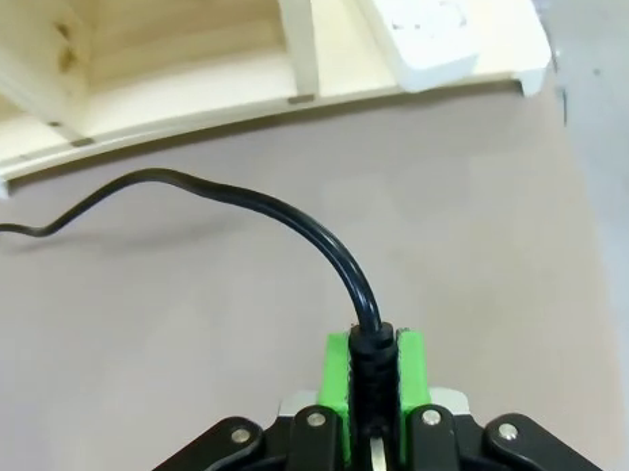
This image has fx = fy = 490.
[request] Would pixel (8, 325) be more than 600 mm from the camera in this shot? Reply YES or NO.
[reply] NO
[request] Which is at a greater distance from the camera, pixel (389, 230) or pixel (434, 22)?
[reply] pixel (389, 230)
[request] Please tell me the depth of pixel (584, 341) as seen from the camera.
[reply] 385 mm
